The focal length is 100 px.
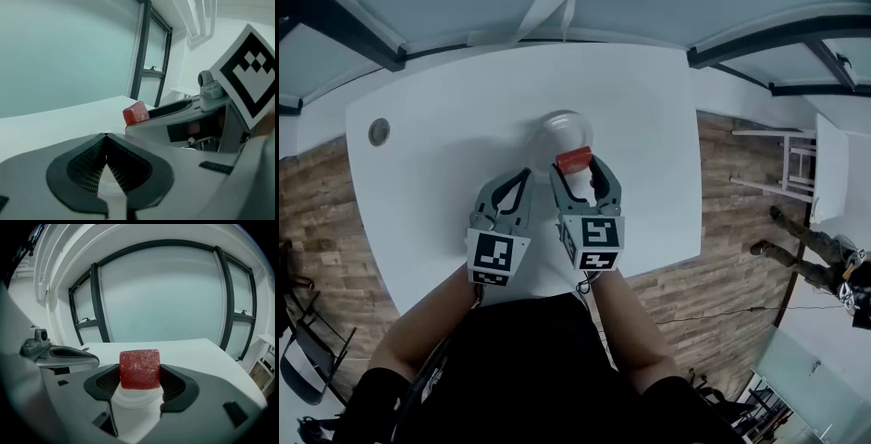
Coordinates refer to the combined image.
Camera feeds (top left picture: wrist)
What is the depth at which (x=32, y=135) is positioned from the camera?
165 mm

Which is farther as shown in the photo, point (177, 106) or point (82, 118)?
point (82, 118)

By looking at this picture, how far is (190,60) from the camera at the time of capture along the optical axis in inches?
96.17

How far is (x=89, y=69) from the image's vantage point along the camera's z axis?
0.712m

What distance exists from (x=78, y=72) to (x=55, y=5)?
19.24 inches

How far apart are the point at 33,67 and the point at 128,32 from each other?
92.5 centimetres

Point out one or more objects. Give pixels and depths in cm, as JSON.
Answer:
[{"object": "meat", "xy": [135, 112], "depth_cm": 15.3}]

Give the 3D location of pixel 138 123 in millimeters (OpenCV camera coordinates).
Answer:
(2, 18, 139)

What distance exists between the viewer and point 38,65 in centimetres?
39.8

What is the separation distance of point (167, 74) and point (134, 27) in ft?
3.672

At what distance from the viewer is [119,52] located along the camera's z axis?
0.901 m

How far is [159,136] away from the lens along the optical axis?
0.123m

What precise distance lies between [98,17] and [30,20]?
20.08 inches

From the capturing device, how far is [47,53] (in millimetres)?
410

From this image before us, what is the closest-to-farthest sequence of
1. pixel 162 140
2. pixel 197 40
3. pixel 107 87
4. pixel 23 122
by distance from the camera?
pixel 162 140
pixel 23 122
pixel 107 87
pixel 197 40

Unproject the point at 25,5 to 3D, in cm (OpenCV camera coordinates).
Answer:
(-56.5, -53.5, 16.1)

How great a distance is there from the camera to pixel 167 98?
1.985 meters

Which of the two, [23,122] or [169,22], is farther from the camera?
[169,22]
